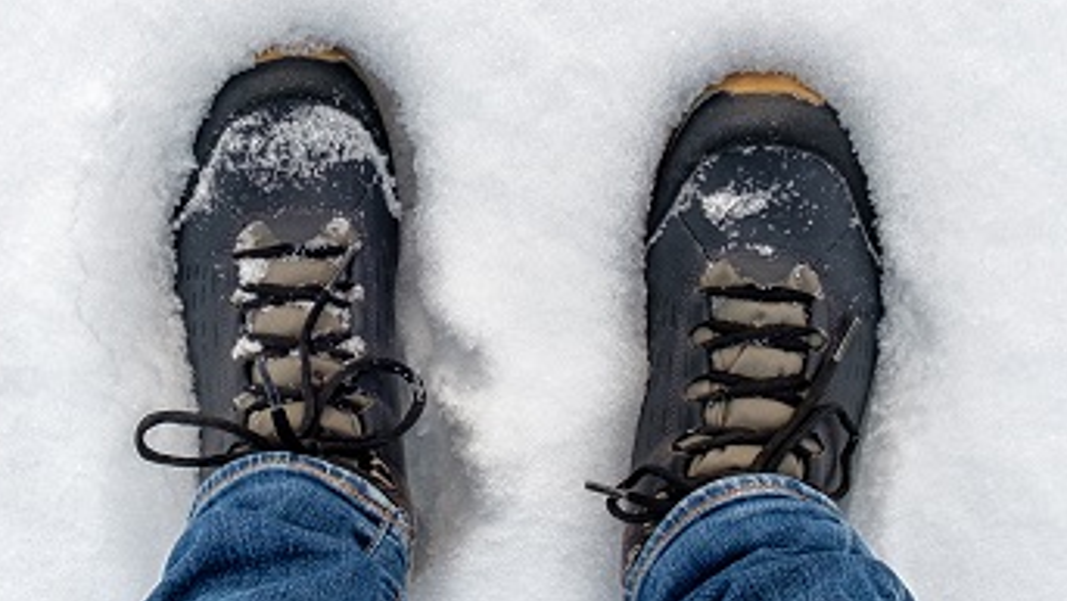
1. Not the length, the width: how wide is the black hiking boot at <751, 303>, in centimeters?
11.4
2. Find the distance between the black hiking boot at <751, 303> and the rolled jean cuff at <701, 509>. [centimeters]
11.5
3. Distance of the boot tongue at <754, 365> relative to the shoelace at <297, 359>, in centimeters?
22.4
